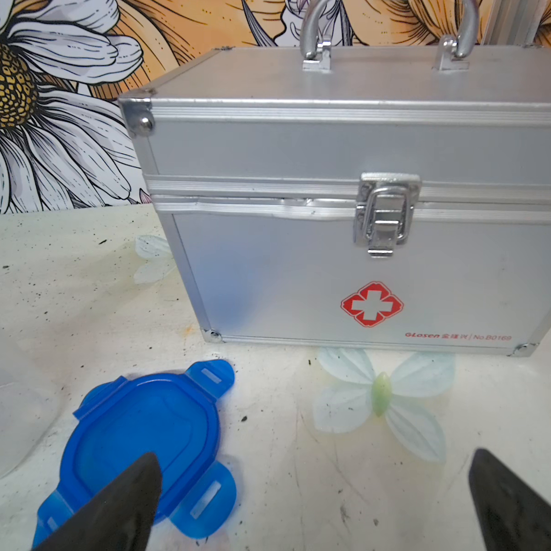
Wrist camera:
**Question:** State the lateral offset of the blue lid at (154, 414) with respect to the gripper tips.
**Answer:** Left: 4.1in

**Question:** How far forward of the tool tip is the blue lid at (154, 414), along the tool axis?
**Answer:** 3.3in

